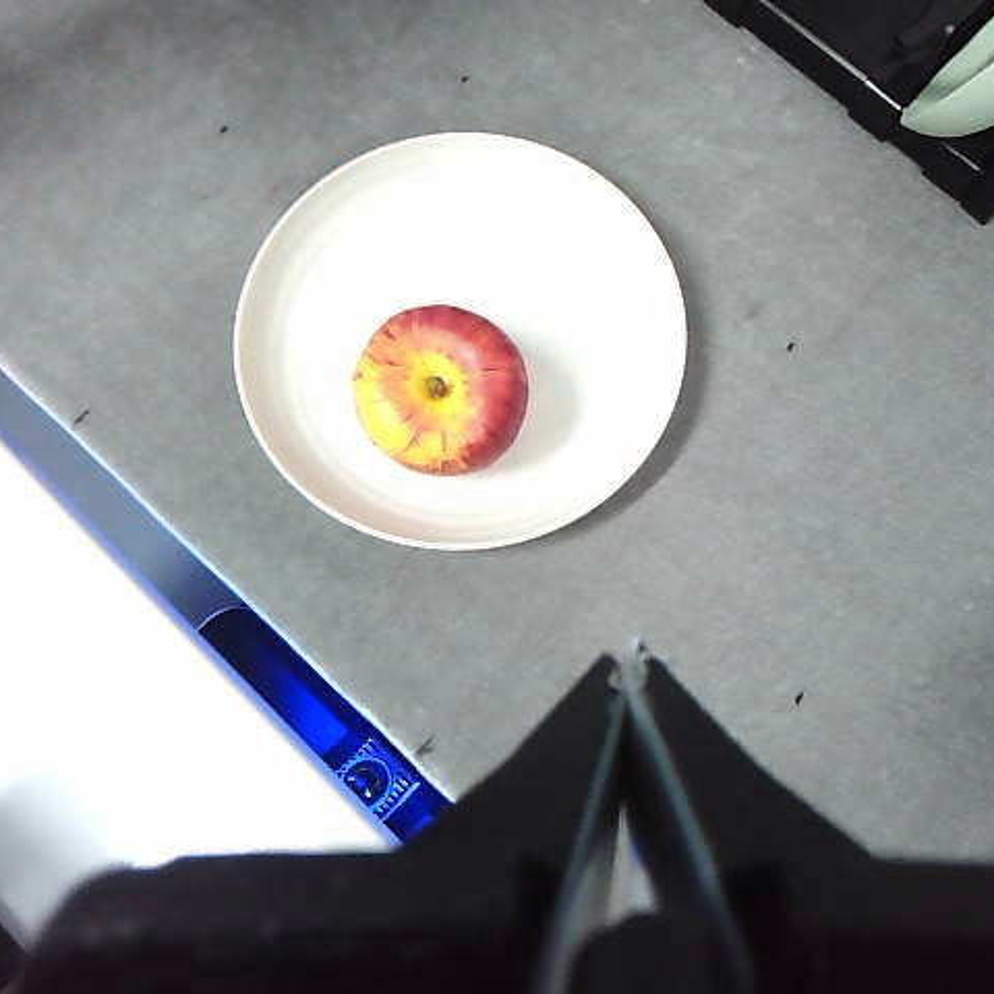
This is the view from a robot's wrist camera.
Is the measured width of the plate at (580, 313) below 27cm?
Yes.
With respect to the apple at (440, 388), what is the relative position of the plate at (580, 313) along the camera's left/right, up/down and forward/back axes?
Right by 5.2cm / up by 4.3cm / forward by 6.9cm.
